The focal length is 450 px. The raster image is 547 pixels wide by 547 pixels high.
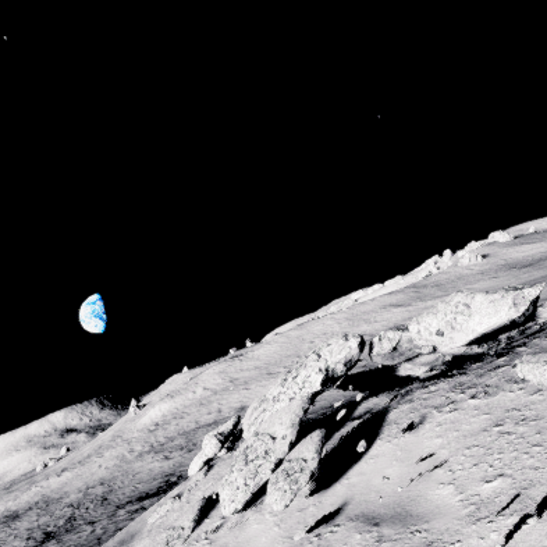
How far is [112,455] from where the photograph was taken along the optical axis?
62.3 meters

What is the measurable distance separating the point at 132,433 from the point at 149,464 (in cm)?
3043

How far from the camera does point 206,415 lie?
2272 inches

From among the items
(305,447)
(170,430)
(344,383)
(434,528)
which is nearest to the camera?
(434,528)

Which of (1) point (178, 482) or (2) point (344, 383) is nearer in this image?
(2) point (344, 383)

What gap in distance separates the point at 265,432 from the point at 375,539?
2.82 meters

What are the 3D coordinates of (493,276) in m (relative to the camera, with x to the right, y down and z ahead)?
(34.61, 1.09, 70.13)

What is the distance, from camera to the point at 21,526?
128 ft

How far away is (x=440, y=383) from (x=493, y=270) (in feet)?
254

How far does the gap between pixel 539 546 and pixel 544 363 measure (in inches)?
58.3

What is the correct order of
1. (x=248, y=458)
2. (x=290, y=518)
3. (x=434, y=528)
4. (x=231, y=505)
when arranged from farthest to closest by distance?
(x=248, y=458)
(x=231, y=505)
(x=290, y=518)
(x=434, y=528)

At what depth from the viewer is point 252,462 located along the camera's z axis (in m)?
5.49

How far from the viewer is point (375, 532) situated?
3366mm

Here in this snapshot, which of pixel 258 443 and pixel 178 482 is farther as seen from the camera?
pixel 178 482

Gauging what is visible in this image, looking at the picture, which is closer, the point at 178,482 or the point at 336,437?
the point at 336,437

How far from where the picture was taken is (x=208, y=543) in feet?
16.0

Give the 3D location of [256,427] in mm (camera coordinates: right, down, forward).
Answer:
(-249, 2332, 6372)

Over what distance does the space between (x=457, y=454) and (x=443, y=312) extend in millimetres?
2355

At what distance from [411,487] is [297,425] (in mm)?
2258

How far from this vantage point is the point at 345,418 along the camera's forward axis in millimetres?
6585

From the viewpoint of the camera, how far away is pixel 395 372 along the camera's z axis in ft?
24.9

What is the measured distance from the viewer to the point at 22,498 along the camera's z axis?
62.3 meters

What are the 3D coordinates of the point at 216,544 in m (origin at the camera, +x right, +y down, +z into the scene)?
(-0.64, 3.09, 4.72)
